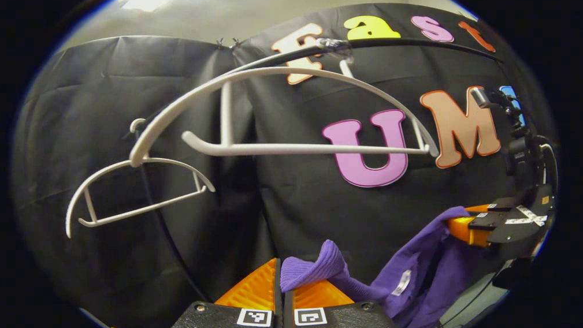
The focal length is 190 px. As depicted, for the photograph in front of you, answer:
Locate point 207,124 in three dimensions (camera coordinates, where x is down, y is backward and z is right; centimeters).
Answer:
(-18.3, -66.8, -33.1)

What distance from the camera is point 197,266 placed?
1.506 ft

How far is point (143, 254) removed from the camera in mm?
348

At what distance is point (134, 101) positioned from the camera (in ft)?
1.376

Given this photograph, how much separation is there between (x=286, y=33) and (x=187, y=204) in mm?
1019

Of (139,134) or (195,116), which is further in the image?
(195,116)

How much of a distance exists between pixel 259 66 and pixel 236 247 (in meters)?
0.657

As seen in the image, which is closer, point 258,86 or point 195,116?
point 195,116

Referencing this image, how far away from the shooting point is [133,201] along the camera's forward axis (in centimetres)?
37.6

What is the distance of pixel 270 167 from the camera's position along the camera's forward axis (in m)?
0.782

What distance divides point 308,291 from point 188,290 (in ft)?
2.028

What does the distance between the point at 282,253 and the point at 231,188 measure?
0.410m

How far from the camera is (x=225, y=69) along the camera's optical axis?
0.842 m

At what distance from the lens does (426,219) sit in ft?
1.606

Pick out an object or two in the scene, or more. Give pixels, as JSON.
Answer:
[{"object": "purple garment", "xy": [411, 258]}, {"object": "bare hanger", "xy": [272, 108]}, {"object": "rail", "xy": [411, 44]}]

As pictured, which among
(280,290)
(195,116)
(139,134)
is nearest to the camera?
(280,290)

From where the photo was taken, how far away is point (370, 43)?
0.194m

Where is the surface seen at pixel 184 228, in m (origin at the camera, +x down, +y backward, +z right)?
(0.226, -0.476, -0.334)
